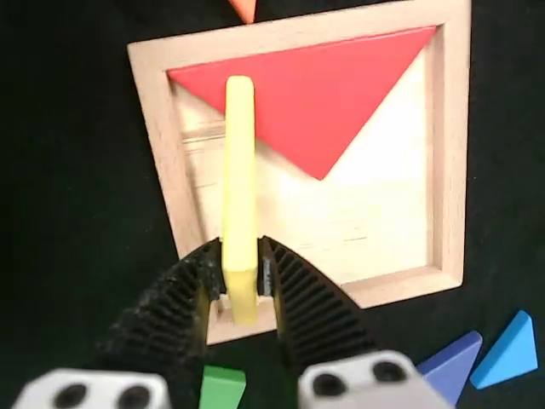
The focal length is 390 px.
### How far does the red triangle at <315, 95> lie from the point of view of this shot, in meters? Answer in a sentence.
Along the camera's viewing axis, the red triangle at <315, 95> is 0.144 meters out.

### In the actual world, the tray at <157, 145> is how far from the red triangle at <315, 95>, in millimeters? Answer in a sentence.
The direct distance between the tray at <157, 145> and the red triangle at <315, 95> works out to 61 millimeters.

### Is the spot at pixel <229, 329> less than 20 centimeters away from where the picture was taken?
Yes

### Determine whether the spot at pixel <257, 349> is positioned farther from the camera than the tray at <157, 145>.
Yes

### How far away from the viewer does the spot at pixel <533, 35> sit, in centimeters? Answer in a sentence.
Seen from the camera, the spot at pixel <533, 35> lies at a depth of 15.9 centimeters.

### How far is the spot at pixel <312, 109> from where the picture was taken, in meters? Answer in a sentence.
Looking through the camera, the spot at pixel <312, 109> is about 0.146 meters away.

